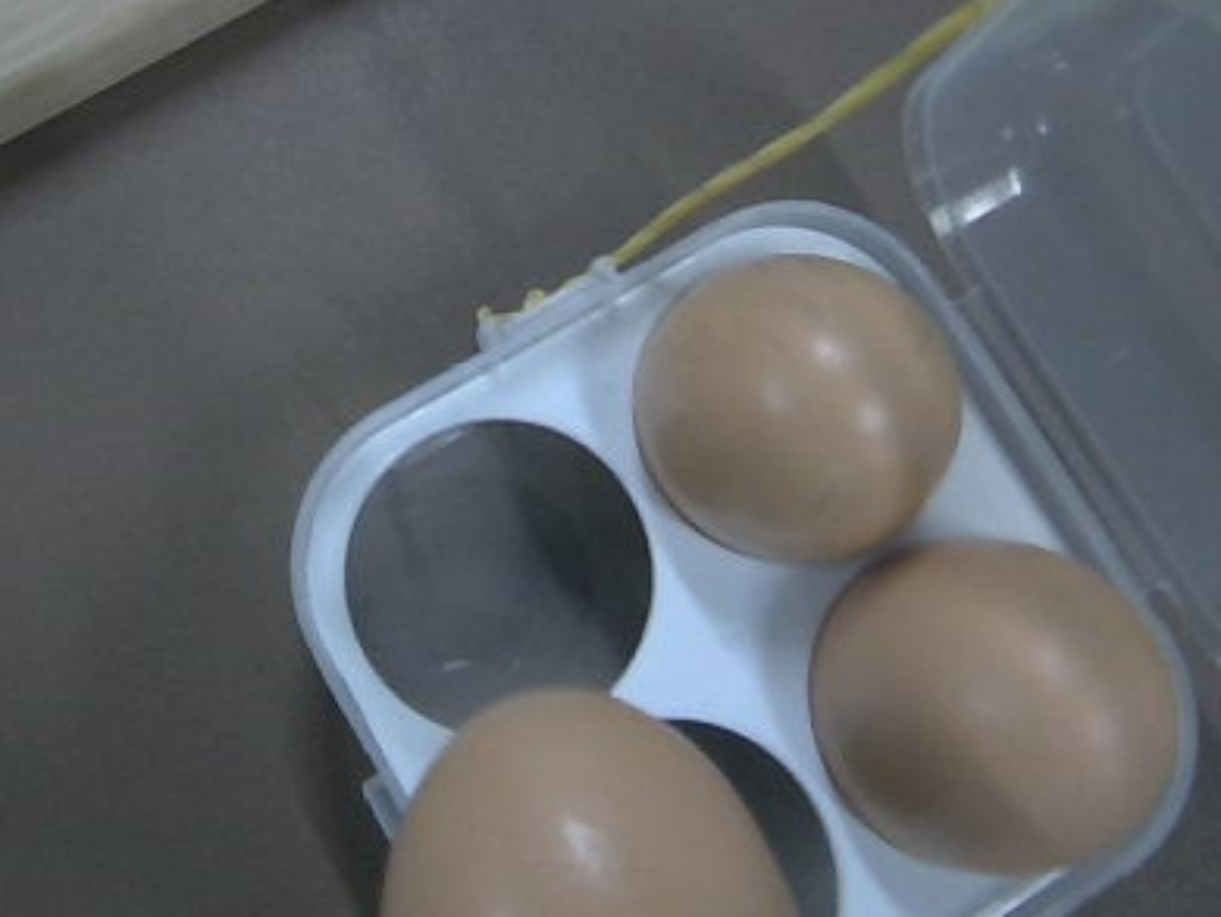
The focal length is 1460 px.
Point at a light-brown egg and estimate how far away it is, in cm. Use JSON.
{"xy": [587, 859], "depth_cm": 13.7}
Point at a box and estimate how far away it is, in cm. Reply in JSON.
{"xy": [330, 558], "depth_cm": 19.5}
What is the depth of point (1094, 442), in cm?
20.4
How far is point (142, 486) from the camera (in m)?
0.23
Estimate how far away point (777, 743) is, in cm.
19.9
